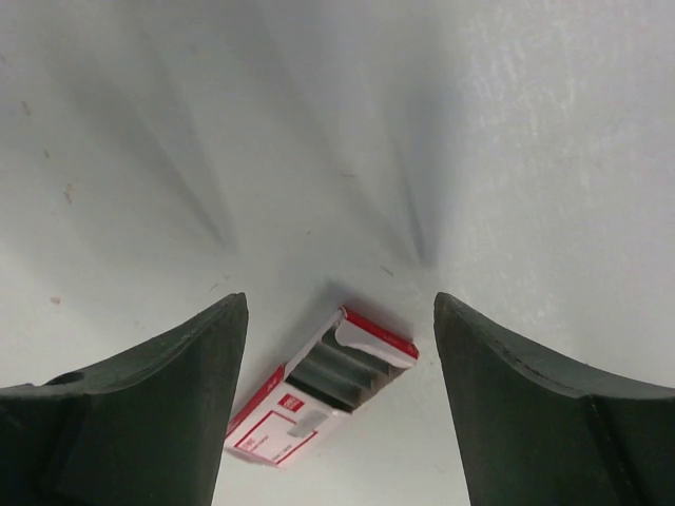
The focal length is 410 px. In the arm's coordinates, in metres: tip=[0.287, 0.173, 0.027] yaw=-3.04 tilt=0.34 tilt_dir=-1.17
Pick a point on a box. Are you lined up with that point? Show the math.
Box: at (352, 357)
Going straight down, the gripper lands at: (342, 283)
Error right in the image: about 0.005 m
Error up in the image: about -0.034 m
Image right, in the arm's axes = (cos(yaw), sin(yaw)) = (cos(-3.04), sin(-3.04)) = (-0.995, -0.101)
Image up, in the arm's axes = (-sin(yaw), cos(yaw)) = (0.101, -0.995)
Move = error right * image right + error up * image up = 0.005 * (-0.995, -0.101) + (-0.034) * (0.101, -0.995) = (-0.008, 0.033) m
New position = tip + move = (0.287, 0.173) + (-0.008, 0.033) = (0.279, 0.206) m
Distance to move = sqrt((-0.008)^2 + 0.033^2) = 0.034 m
Lined up (within 0.02 m)? 0.034 >= 0.02, so no
